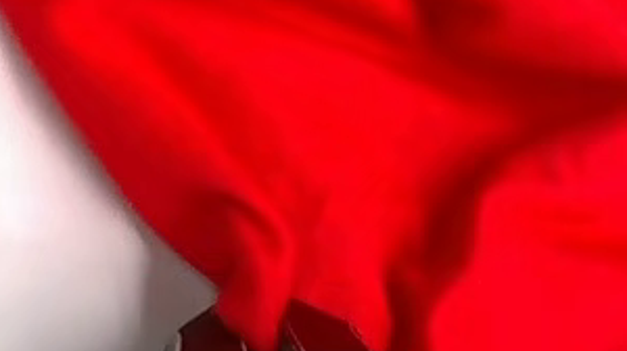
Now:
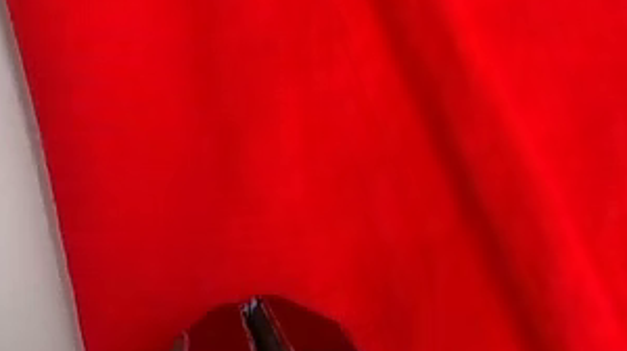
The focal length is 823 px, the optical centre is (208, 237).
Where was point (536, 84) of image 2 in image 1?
out of view
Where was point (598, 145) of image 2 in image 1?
out of view
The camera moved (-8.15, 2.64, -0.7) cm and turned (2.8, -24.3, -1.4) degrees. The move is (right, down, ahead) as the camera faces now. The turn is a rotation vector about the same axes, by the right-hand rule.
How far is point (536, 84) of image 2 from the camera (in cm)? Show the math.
Same point in image 1: out of view, so can't triangulate
Estimated depth ≈ 10.3 cm
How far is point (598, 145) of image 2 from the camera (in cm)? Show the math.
Same point in image 1: out of view, so can't triangulate
Estimated depth ≈ 10.1 cm
